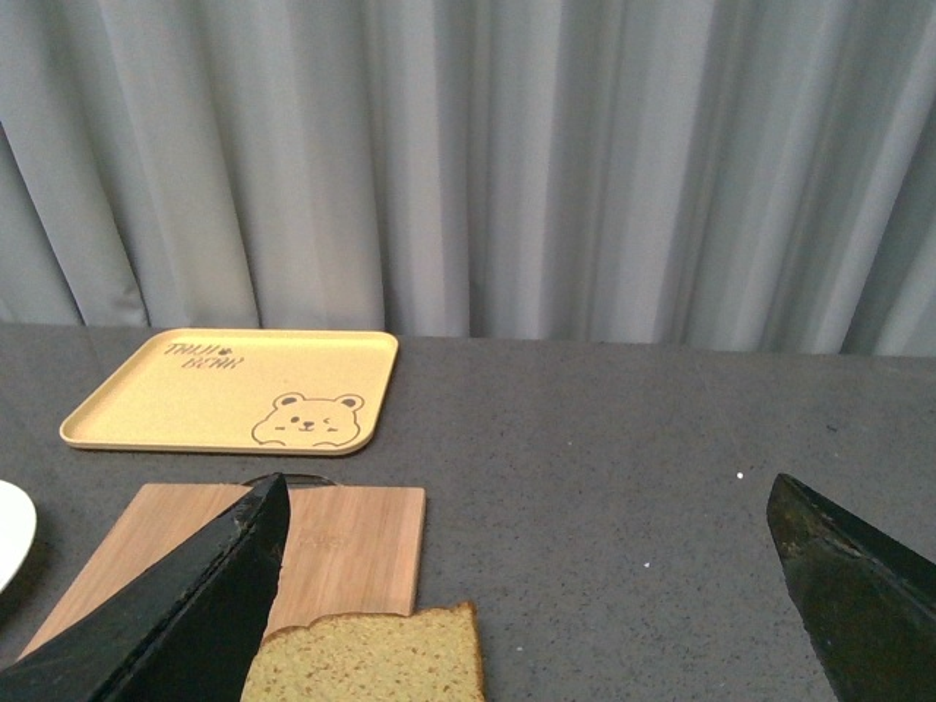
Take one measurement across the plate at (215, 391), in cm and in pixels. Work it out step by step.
Real size ≈ 31.0 cm
Edge pixels: (97, 389), (384, 393)
Size in pixels = √((384 − 97)² + (393 − 389)²) = 287 px
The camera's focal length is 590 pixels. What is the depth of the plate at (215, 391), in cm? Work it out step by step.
Distance = focal length × real size / size in pixels = 590 × 31.0 / 287 = 63.7 cm
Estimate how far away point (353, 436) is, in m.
0.558
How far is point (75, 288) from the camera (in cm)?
72.6
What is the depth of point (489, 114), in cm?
64.0
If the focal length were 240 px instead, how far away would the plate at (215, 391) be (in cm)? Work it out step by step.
Distance = focal length × real size / size in pixels = 240 × 31.0 / 287 = 25.9 cm
